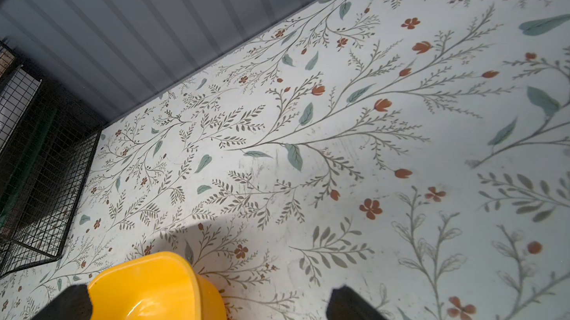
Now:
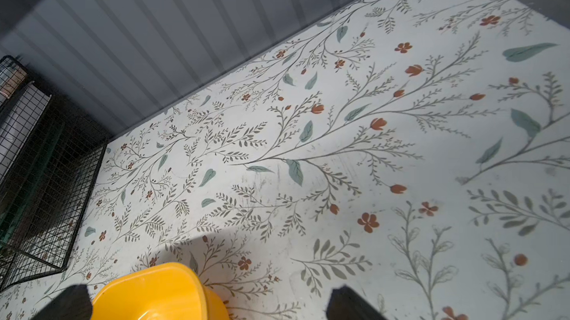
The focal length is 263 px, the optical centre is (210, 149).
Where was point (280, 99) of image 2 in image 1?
[279, 80]
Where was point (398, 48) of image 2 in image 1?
[404, 24]
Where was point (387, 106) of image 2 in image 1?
[392, 85]
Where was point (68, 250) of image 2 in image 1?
[63, 238]
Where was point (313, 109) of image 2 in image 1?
[314, 91]
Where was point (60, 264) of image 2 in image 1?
[54, 252]
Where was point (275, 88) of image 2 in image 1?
[274, 69]
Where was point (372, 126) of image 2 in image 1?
[376, 107]
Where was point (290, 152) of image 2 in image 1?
[289, 136]
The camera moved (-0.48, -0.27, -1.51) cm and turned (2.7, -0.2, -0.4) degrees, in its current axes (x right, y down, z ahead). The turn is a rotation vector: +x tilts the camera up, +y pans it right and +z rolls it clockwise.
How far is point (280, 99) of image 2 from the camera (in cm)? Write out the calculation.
In image 1: (279, 80)
Lens distortion: small
With the camera's turn undone = (279, 80) rotated by (-2.7, 0.2, 0.4) degrees = (280, 94)
Disparity in y = 94 - 99 = -5 px, too small to triangulate
Depth ≈ 38.9 cm
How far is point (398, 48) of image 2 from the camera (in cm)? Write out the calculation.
In image 1: (404, 24)
Lens distortion: small, but non-square pixels can throw off triangulation
Depth ≈ 32.2 cm
